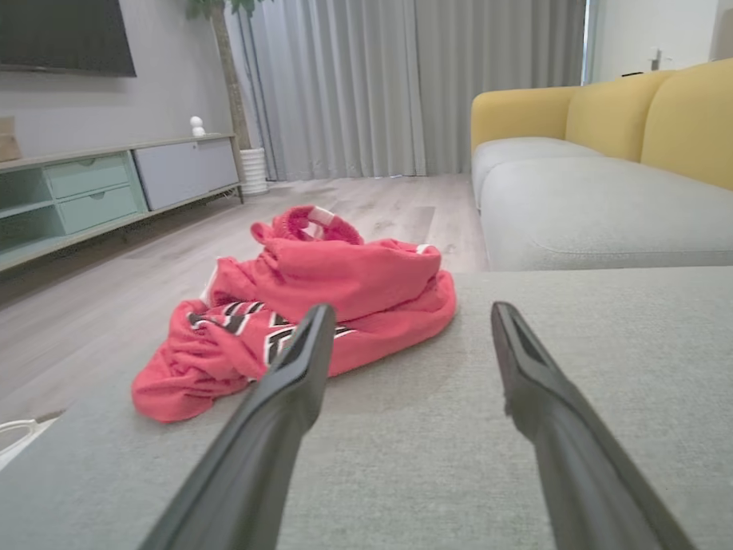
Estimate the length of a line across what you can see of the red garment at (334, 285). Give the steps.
True size ≈ 22.0 cm
Opposite edges: (168, 334), (440, 254)
Apparent size = √((440 − 168)² + (334 − 254)²) = 284 px
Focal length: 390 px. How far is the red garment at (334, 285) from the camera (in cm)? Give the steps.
Distance from the camera = focal length × true size ÷ apparent size = 390 × 22.0 ÷ 284 = 30.2 cm
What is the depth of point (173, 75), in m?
2.664
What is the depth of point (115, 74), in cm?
210.6
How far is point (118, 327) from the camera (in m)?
1.225
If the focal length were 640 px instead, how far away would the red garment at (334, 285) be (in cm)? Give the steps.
Distance from the camera = focal length × true size ÷ apparent size = 640 × 22.0 ÷ 284 = 49.6 cm
